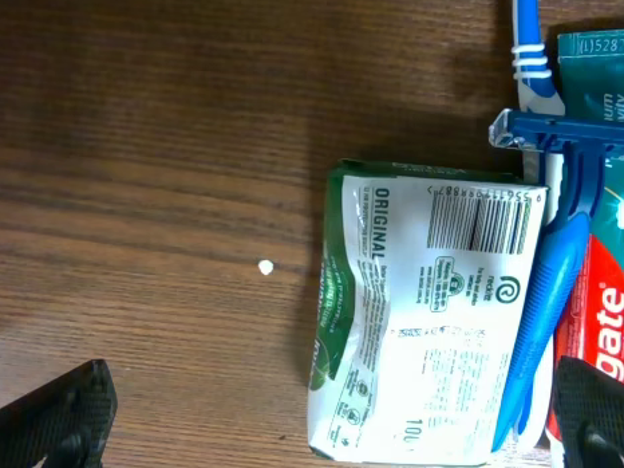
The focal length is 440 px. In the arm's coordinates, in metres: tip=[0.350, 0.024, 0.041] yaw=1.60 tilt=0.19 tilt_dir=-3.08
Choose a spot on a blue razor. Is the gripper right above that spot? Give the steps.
Blue razor: pixel (589, 141)
Spot straight below the gripper: (323, 315)
Offset right in the image: about 0.067 m
Offset up in the image: about 0.051 m
Image right, in the arm's axes = (cos(yaw), sin(yaw)) = (cos(1.60), sin(1.60)) = (-0.029, 1.000)
Image up, in the arm's axes = (-sin(yaw), cos(yaw)) = (-1.000, -0.029)
Move = offset right * image right + offset up * image up = 0.067 * (-0.029, 1.000) + 0.051 * (-1.000, -0.029) = (-0.053, 0.066) m
New position = tip + move = (0.350, 0.024) + (-0.053, 0.066) = (0.297, 0.090) m
Length of the move = sqrt((-0.053)^2 + 0.066^2) = 0.085 m
Lined up (within 0.02 m)? 0.085 >= 0.02, so no
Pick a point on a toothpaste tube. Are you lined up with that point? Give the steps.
Toothpaste tube: pixel (623, 66)
Spot straight below the gripper: (323, 315)
Offset right in the image: about 0.081 m
Offset up in the image: about 0.072 m
Image right, in the arm's axes = (cos(yaw), sin(yaw)) = (cos(1.60), sin(1.60)) = (-0.029, 1.000)
Image up, in the arm's axes = (-sin(yaw), cos(yaw)) = (-1.000, -0.029)
Move = offset right * image right + offset up * image up = 0.081 * (-0.029, 1.000) + 0.072 * (-1.000, -0.029) = (-0.074, 0.079) m
New position = tip + move = (0.350, 0.024) + (-0.074, 0.079) = (0.276, 0.103) m
Length of the move = sqrt((-0.074)^2 + 0.079^2) = 0.108 m
Lined up (within 0.02 m)? 0.108 >= 0.02, so no
